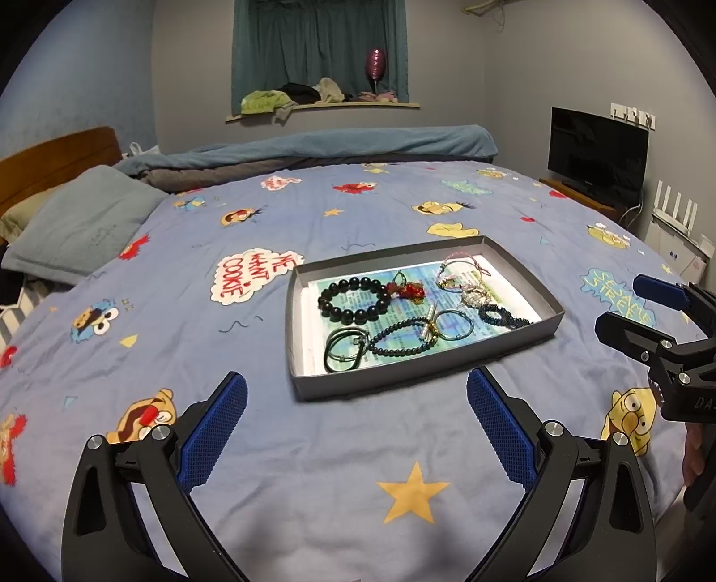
(1) Please give distance of the spot at <447, 353> from the blue cartoon sheet near <313, 470>. Answer in a sentence.
Solution: That's roughly 14.9 cm.
(2) Say which is nearer to the lens: the blue cartoon sheet near <313, 470> or the folded blue blanket near <335, 143>. Tell me briefly.
Solution: The blue cartoon sheet, it seems.
(3) is the camera less than 50 cm away from the spot at <447, 353>
Return a boolean.
Solution: True
(4) Need depth of the shallow grey tray near <415, 365> from the camera. Tell me briefly.
Solution: Around 23.1 cm.
(5) So how far away from us is the spot at <400, 333> in this picture? Tell me briefly.
Solution: 29.6 cm or so.
(6) Is the camera more than 30 cm away from the spot at <407, 436>? Return a boolean.
Solution: False
(7) What's the distance from my viewpoint to the spot at <388, 365>? Answer in a sentence.
Solution: The depth is 22.3 cm.
(8) I'd like the distance from the camera to the spot at <542, 362>. Answer in a sentence.
Solution: It's 23.3 cm away.
